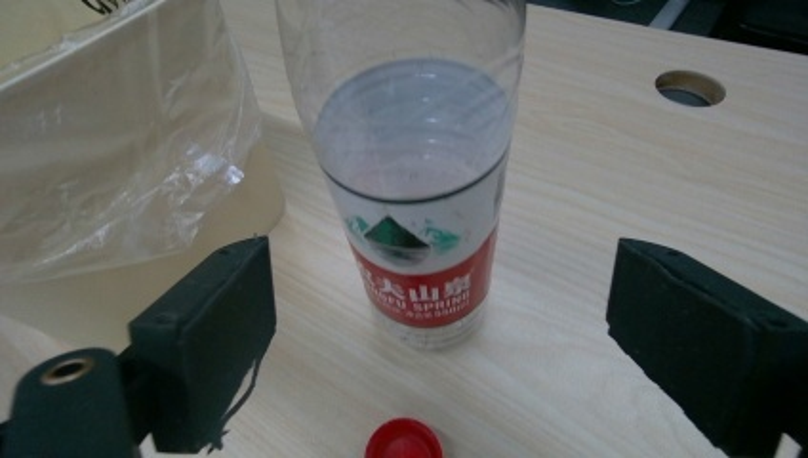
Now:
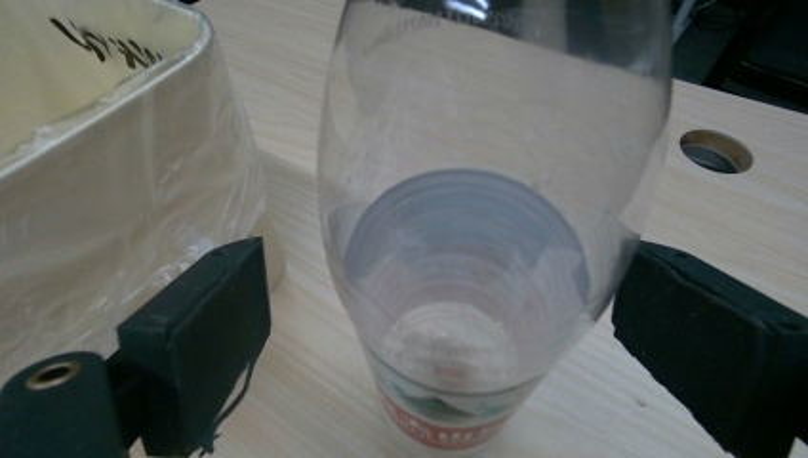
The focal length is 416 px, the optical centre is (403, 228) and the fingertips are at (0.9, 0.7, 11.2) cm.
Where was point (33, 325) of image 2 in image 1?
[69, 210]
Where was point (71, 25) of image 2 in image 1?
out of view
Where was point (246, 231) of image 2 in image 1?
[243, 151]
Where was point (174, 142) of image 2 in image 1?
[177, 59]
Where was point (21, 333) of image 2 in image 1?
[60, 215]
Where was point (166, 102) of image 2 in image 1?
[168, 21]
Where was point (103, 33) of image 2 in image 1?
out of view
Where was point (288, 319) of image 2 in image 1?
[289, 248]
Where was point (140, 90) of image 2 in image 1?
[146, 8]
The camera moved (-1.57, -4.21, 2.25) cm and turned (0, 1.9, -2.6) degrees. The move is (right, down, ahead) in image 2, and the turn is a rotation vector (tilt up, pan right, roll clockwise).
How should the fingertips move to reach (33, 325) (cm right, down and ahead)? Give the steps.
Match in image 1: (69, 210)
Lens distortion: small
Corrected for the turn = (69, 210) rotated by (0, -1.9, 2.6) degrees = (47, 194)
Parallax in y = 194 − 325 = -131 px
Pixels from centre = 194 − 228 = -34 px
Depth = (focal length × move down − pixels from centre × move ahead) ÷ parallax = (416 × (-4.21) − (-34) × 2.25) ÷ (-131) = (-1751.36 − (-76.5)) ÷ (-131) = -1674.86 ÷ (-131) = 12.8 cm
Right of the camera = (x − centre x) × depth ÷ focal length = (33 − 403) × 12.8 ÷ 416 = -11.4 cm
Down from the camera = (y − centre y) × depth ÷ focal length = (325 − 228) × 12.8 ÷ 416 = 3.0 cm
Offset = (right, down, depth) − fingertips = (-11.4, 3.0, 12.8) − (0.9, 0.7, 11.2) = (-12.3, 2.3, 1.6) cm
Between the fingers? no
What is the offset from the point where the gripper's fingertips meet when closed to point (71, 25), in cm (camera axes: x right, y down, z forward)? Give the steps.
Match in image 1: out of view, so can't triangulate
Depth by eye ≈ 21.0 cm
Right of the camera = (x − centre x) × depth ÷ focal length = (71 − 403) × 21.0 ÷ 416 = -16.8 cm
Down from the camera = (y − centre y) × depth ÷ focal length = (25 − 228) × 21.0 ÷ 416 = -10.2 cm
Offset = (right, down, depth) − fingertips = (-16.8, -10.2, 21.0) − (0.9, 0.7, 11.2) = (-17.7, -10.9, 9.8) cm
Between the fingers? no
